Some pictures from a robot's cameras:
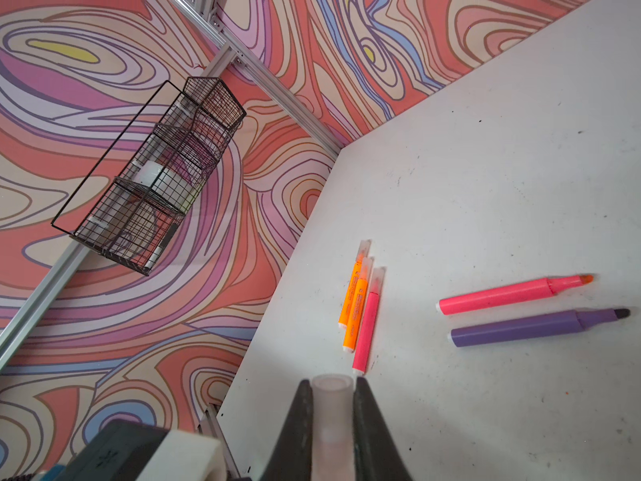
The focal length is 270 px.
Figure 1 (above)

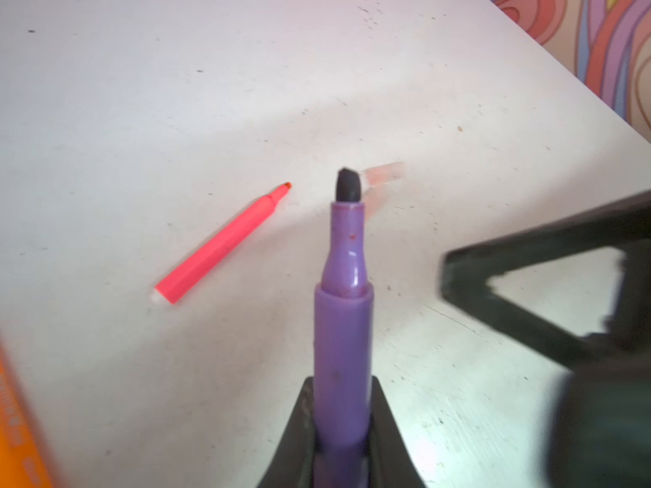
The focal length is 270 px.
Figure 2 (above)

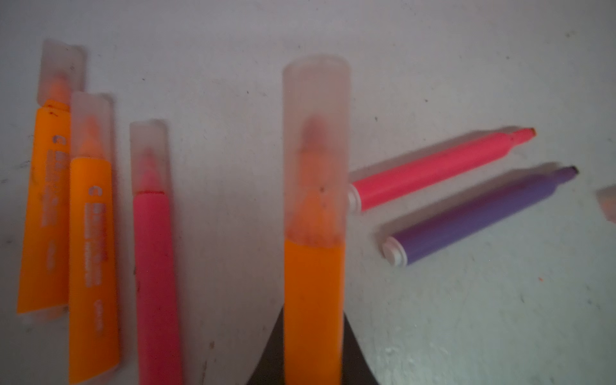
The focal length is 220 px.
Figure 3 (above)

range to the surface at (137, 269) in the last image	3.9 inches
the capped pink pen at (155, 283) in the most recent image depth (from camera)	3.9 inches
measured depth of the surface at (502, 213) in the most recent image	4.5 inches
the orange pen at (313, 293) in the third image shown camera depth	2.0 inches
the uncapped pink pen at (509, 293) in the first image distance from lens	9.0 inches
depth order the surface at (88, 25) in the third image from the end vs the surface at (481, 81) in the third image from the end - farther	the surface at (88, 25) in the third image from the end
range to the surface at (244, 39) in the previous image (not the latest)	12.0 inches
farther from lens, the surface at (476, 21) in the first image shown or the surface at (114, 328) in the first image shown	the surface at (114, 328) in the first image shown
